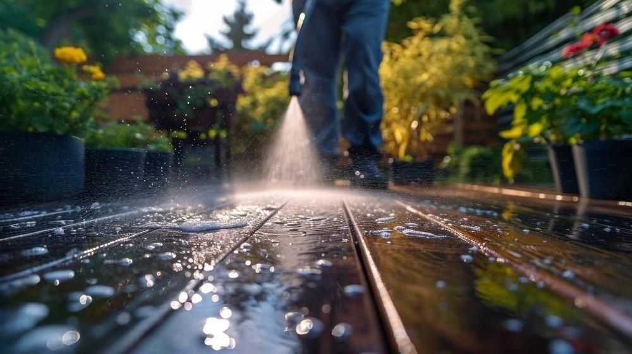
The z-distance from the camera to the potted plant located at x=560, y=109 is 2.09 metres.
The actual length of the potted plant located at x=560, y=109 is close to 0.72 metres.
